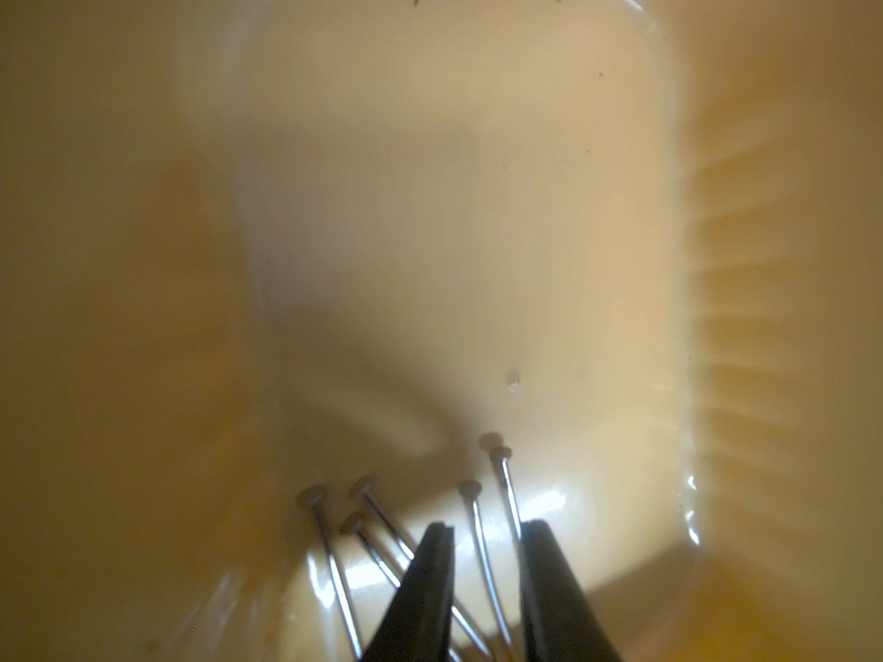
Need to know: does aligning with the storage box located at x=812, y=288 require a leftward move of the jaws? no
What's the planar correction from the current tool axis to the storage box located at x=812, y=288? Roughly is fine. Right 9 centimeters, then up 5 centimeters.
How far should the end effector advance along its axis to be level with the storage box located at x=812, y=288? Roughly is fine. 3 centimeters.
